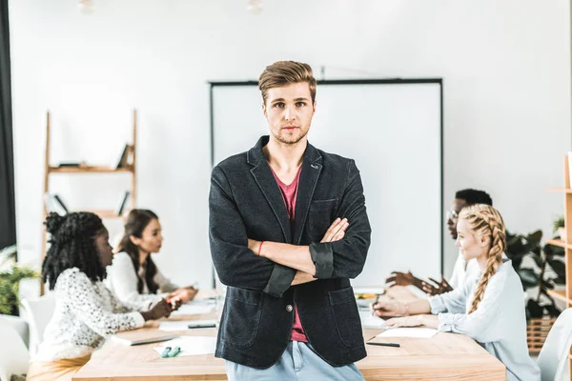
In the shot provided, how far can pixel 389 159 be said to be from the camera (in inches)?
178

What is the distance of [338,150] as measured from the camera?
14.8 ft

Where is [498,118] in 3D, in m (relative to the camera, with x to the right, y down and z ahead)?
(1.53, -0.52, 4.72)

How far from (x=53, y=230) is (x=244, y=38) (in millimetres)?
2401

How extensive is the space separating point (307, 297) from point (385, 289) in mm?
2282

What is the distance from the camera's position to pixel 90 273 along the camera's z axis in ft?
8.85

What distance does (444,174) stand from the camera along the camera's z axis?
472cm

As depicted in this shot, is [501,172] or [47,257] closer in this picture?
[47,257]

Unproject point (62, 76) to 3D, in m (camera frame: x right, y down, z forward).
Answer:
(-1.62, -0.82, 4.72)

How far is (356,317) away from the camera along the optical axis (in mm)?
1688

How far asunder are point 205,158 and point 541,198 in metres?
2.46

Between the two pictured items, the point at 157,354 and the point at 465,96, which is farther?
the point at 465,96

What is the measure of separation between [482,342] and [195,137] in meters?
2.89

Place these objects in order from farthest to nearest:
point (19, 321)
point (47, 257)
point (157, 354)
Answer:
point (19, 321), point (47, 257), point (157, 354)

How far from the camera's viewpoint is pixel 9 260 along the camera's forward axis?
4.29 m

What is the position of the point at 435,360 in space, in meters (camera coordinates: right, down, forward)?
(0.48, 0.55, 2.09)

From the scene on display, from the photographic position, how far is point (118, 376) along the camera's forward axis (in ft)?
6.64

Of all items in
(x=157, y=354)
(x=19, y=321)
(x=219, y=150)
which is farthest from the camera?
(x=219, y=150)

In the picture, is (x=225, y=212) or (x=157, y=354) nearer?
(x=225, y=212)

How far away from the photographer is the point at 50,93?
473 cm

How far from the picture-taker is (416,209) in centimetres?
453

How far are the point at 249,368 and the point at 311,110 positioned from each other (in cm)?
68

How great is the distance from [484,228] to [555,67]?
2716 millimetres
